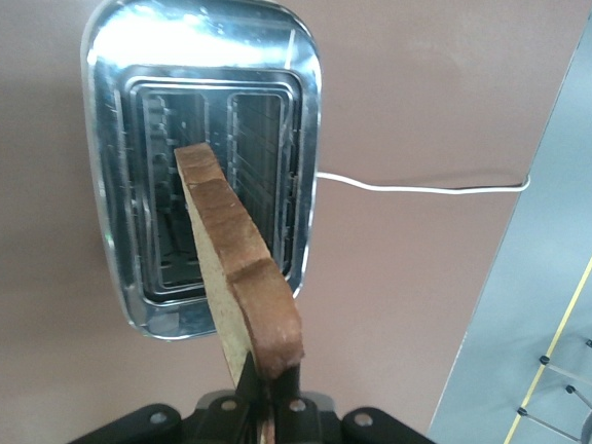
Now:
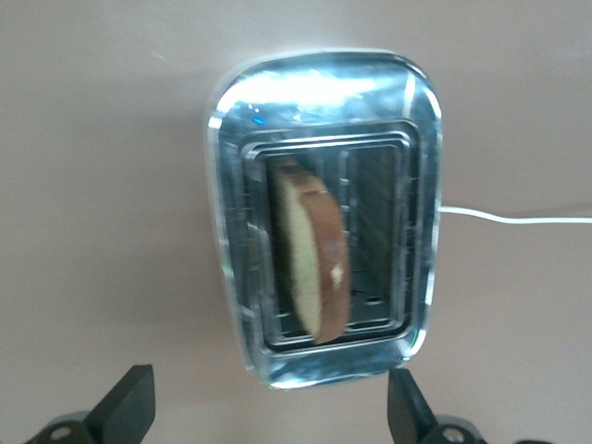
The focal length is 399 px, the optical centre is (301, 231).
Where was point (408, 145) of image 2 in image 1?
[291, 97]
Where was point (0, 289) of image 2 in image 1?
out of view
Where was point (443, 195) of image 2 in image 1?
[317, 161]
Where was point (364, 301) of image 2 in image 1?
hidden
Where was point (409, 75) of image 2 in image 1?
[294, 28]
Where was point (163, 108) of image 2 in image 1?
[12, 37]
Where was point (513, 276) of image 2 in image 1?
[374, 238]
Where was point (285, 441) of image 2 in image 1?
hidden
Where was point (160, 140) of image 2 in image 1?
[9, 76]
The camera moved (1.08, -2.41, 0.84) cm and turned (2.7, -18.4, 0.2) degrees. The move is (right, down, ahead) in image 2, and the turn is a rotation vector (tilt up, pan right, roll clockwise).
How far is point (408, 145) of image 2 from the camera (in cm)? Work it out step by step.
In image 1: (291, 97)
Lens distortion: small
Without the rotation = (291, 97) rotated by (-2.7, 18.4, -0.2) degrees = (421, 112)
Shift in y = 112 − 145 = -33 px
Pixels from centre = 112 − 231 = -119 px
Depth = (focal length × move down − pixels from centre × move ahead) ÷ shift = (399 × (-2.41) − (-119) × 0.84) ÷ (-33) = (-961.59 − (-99.96)) ÷ (-33) = -861.63 ÷ (-33) = 26.1 cm
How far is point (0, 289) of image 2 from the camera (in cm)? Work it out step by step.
In image 1: out of view, so can't triangulate
Estimated depth ≈ 44.9 cm
